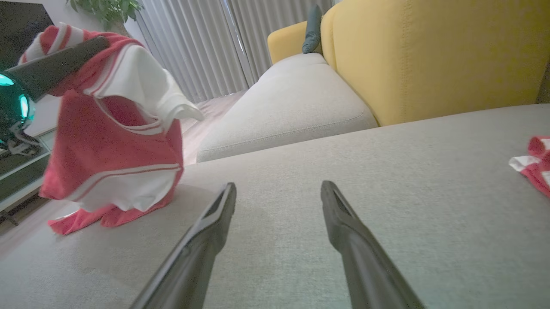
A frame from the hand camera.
Query: Please identify which of point (89, 268) and point (510, 161) is nearest the camera.
Options: point (510, 161) | point (89, 268)
Result: point (510, 161)
Query: please estimate depth for point (126, 244)
Options: 5.0 inches | 2.3 inches | 1.1 inches | 10.8 inches
Result: 10.8 inches
Query: Using depth, how far is point (89, 268) from point (510, 161)?
Options: 19.9 inches | 9.1 inches
Result: 19.9 inches
Query: So how far away from us is point (364, 279) in this picture?
Options: 0.6 inches | 1.6 inches | 2.6 inches | 1.0 inches
Result: 2.6 inches
Query: Estimate the camera's range to point (258, 156).
Options: 15.6 inches | 31.9 inches
Result: 15.6 inches
